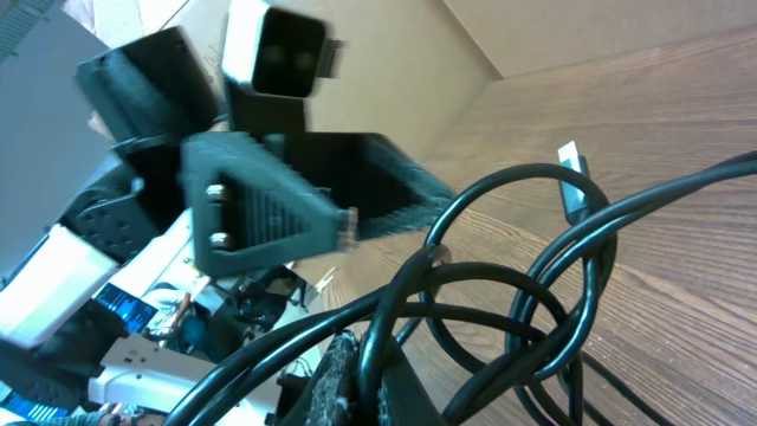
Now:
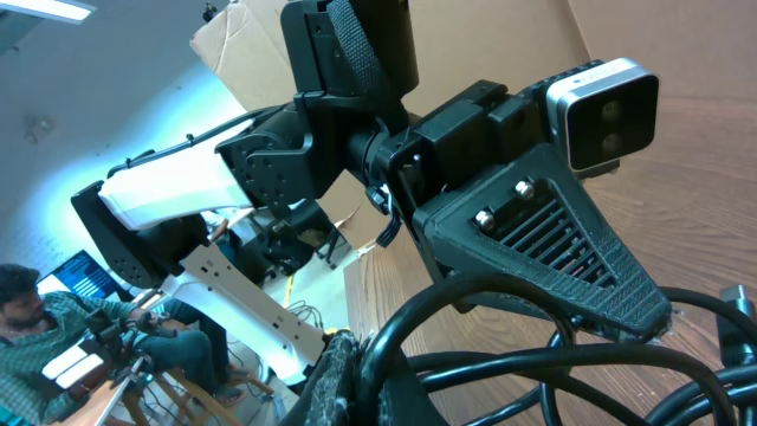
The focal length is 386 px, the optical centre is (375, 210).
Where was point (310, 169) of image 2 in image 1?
moved
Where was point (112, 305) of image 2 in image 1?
[77, 420]
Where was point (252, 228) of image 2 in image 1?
[218, 295]
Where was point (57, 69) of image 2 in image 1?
out of view
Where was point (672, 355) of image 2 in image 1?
moved
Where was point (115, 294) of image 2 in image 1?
[79, 407]
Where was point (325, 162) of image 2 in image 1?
moved
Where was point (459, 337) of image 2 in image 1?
[425, 342]
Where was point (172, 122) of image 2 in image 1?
hidden
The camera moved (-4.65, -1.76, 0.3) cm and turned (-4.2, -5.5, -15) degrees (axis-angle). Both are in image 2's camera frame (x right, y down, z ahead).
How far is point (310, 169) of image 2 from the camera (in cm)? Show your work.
In image 1: it moved, so can't triangulate
Depth ≈ 24.0 cm
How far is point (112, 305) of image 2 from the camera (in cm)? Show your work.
In image 1: (77, 420)
Lens distortion: small
Corrected for the turn = (77, 420) rotated by (4.2, 5.5, 15) degrees = (104, 302)
Shift in x = 104 - 112 = -8 px, too small to triangulate
Depth ≈ 179.8 cm
